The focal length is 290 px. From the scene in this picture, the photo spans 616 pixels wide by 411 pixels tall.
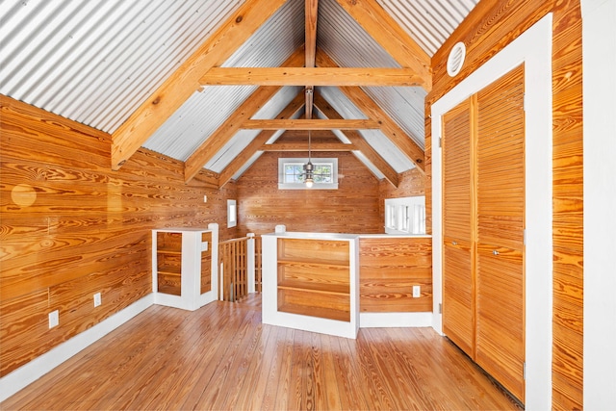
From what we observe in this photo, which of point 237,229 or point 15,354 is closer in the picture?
point 15,354

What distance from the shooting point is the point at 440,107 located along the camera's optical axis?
9.16ft

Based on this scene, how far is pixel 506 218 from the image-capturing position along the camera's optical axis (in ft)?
6.41

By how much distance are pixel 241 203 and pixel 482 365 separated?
6435mm

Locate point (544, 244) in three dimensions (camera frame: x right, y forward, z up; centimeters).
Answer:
(132, 164, -22)

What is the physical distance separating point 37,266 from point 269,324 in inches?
82.2

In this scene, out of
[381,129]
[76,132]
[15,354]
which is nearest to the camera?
[15,354]

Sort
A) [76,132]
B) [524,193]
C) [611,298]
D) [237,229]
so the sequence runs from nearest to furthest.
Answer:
[611,298] → [524,193] → [76,132] → [237,229]

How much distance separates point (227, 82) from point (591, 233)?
300cm

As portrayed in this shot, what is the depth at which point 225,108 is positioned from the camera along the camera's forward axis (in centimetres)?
430

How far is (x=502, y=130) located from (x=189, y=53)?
2818 mm

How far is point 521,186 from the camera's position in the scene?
1.82 metres

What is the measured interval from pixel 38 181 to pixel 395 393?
10.1ft

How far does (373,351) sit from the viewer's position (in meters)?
2.59

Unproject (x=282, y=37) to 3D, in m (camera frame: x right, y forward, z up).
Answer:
(-0.35, 4.02, 2.30)

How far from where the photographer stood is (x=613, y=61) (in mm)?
1238

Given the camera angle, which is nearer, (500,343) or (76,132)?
(500,343)

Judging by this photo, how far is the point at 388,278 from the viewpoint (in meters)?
3.11

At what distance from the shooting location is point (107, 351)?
104 inches

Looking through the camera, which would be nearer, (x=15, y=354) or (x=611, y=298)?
(x=611, y=298)

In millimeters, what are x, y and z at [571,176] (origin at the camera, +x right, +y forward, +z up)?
(1318, 1472, 145)

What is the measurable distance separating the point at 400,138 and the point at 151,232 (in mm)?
3759

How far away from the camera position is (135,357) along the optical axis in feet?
8.32
